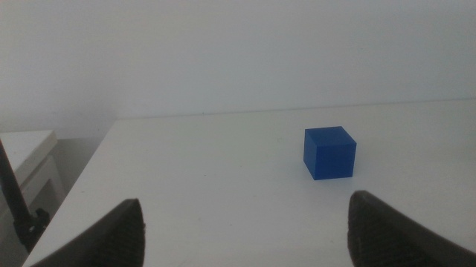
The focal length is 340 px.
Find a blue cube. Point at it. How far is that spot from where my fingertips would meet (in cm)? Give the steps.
Where the fingertips would meet: pixel (248, 221), depth: about 11.9 cm
Blue cube: pixel (329, 144), depth: about 42.3 cm
Forward = object depth - fingertip depth = 42.3 - 11.9 = 30.4 cm
Right of the fingertips: about 11.2 cm
Down from the fingertips: about -1.8 cm
Straight-line distance = sqrt(forward^2 + right^2 + down^2) = sqrt(30.4^2 + 11.2^2 + (-1.8)^2) = 32.4 cm
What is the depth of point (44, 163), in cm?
58.1
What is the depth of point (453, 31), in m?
0.604
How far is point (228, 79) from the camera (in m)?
0.607
